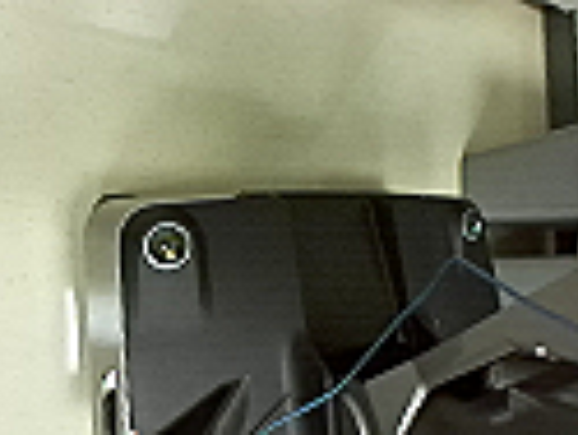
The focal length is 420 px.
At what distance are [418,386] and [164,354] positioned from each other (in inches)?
10.72

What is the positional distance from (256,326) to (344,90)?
683mm

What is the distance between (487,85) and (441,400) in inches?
46.49

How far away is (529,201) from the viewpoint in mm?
1014

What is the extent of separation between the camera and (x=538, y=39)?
1.45 metres

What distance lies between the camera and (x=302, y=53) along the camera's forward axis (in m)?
0.96

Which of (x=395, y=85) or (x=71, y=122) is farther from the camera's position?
(x=395, y=85)

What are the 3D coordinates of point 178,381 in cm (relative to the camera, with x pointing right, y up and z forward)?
(-12.3, -18.3, 47.1)

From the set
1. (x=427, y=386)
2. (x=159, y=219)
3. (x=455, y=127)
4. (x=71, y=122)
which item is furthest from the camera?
(x=455, y=127)

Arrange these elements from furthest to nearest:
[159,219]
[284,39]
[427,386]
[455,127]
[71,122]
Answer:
[455,127]
[284,39]
[71,122]
[159,219]
[427,386]

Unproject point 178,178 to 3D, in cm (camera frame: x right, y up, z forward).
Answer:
(-20.7, 7.4, 79.2)

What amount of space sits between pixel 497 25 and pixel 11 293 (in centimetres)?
149.5

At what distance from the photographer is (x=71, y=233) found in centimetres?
69.9

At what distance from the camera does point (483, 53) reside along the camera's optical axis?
129.4 cm

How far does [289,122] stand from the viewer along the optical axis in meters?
0.93

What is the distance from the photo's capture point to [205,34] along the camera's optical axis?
85.1cm

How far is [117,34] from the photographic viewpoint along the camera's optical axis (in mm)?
769

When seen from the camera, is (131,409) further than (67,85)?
No

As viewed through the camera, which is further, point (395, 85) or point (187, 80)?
point (395, 85)

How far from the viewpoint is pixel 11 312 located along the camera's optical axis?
65.7 centimetres

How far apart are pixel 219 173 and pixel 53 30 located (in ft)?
1.20

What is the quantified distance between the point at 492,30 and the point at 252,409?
136.6 cm

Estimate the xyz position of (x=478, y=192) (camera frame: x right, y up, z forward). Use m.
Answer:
(0.522, 0.070, 1.135)
